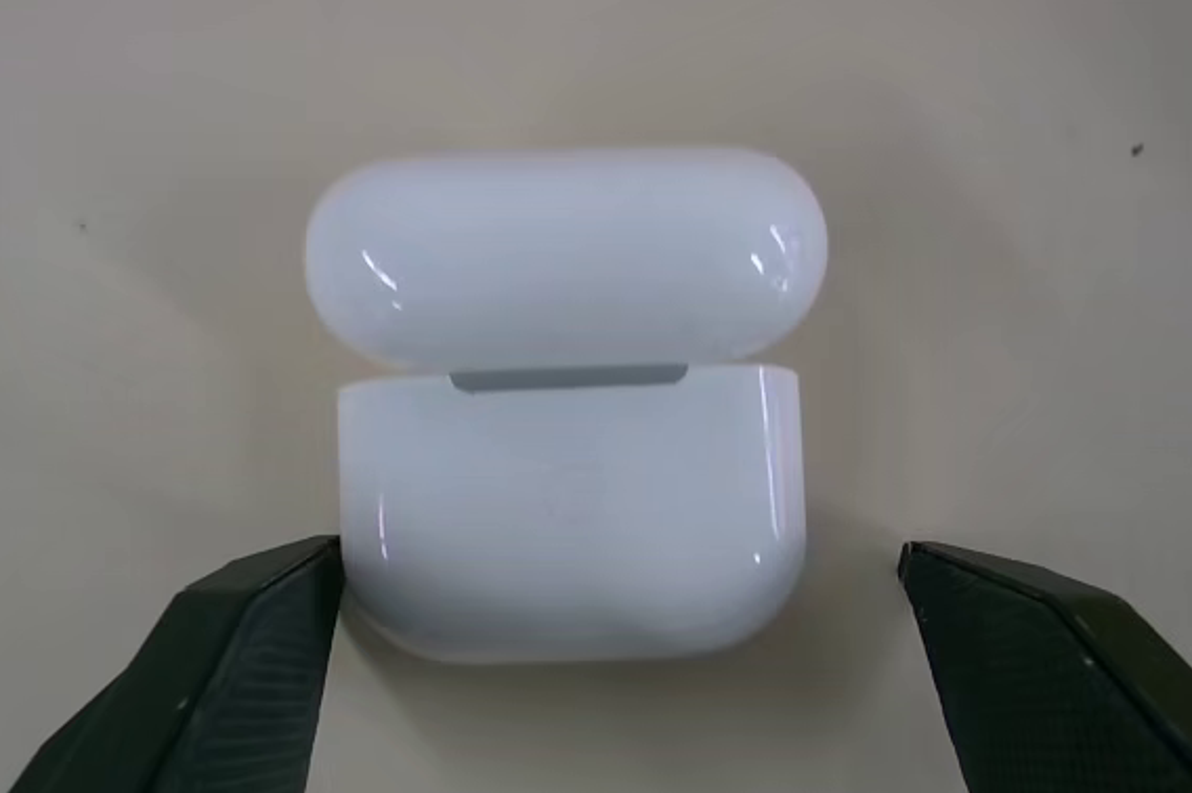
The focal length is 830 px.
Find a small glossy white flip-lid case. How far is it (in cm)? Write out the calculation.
Location: (582, 494)
Endpoints: (564, 151), (575, 659)
Apparent size = sqrt((575 - 564)**2 + (659 - 151)**2) = 508 px
Actual size ~ 5.3 cm
Distance = focal length * actual size / apparent size = 830 * 5.3 / 508 = 8.7 cm
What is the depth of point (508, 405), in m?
0.090
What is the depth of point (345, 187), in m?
0.077
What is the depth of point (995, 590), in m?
0.080
